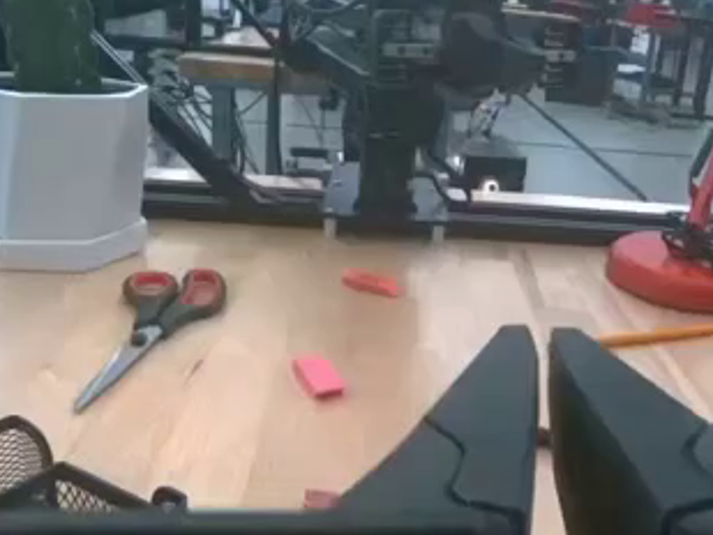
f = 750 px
- please estimate depth for the point at x=688, y=365
- 0.519 meters
- Find the distance between the point at x=19, y=252 and the camera.
- 0.626 meters
- Which one is deeper in the image, the point at x=185, y=259 or the point at x=432, y=192?
- the point at x=432, y=192
- Please verify whether the lens is less than 5.6 meters from the point at x=224, y=35. Reply YES or NO.
- YES
